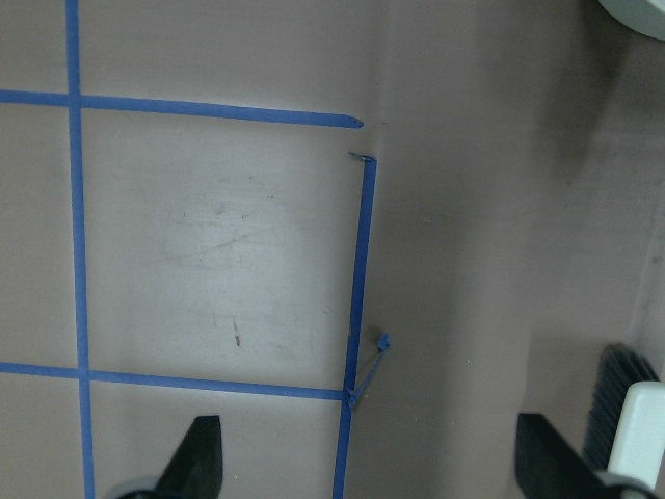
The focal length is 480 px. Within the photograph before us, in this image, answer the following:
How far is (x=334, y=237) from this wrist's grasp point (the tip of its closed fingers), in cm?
25.4

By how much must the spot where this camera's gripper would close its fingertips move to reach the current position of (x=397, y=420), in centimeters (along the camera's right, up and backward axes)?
(4.4, -9.7, -28.0)

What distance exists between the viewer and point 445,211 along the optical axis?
39.7 cm

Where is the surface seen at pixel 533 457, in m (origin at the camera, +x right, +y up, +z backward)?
(0.055, -0.058, -0.134)

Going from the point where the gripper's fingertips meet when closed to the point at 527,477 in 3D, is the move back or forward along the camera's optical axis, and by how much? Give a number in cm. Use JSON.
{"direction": "back", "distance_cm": 2.2}

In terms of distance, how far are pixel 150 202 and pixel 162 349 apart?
0.132 m

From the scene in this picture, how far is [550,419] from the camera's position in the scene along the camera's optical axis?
17.18 inches

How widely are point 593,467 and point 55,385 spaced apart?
1.643ft

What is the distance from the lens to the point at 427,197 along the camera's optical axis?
395 millimetres

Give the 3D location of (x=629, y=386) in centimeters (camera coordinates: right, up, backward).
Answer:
(25.0, -11.5, -40.9)

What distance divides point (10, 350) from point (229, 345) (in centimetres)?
20.0

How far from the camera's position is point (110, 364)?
1.429 feet

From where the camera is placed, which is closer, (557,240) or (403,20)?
(403,20)

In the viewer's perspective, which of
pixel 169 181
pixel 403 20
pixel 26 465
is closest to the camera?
pixel 403 20

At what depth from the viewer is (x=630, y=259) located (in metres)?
0.402

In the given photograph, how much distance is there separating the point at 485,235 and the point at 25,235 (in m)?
0.390

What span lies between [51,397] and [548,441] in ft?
1.500

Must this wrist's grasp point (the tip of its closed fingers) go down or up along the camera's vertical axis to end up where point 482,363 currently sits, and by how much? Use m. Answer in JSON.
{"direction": "down", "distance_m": 0.041}

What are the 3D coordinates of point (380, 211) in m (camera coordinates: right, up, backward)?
(0.038, 0.033, -0.399)

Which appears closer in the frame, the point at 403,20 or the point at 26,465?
the point at 403,20

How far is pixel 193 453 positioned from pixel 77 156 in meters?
0.352

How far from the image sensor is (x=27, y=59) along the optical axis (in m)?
0.379

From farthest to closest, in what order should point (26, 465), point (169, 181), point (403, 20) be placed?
1. point (26, 465)
2. point (169, 181)
3. point (403, 20)

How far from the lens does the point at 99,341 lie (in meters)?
0.431

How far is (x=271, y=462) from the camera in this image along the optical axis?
45.3cm

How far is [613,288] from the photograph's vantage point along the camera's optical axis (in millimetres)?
408

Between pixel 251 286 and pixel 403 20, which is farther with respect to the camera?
pixel 251 286
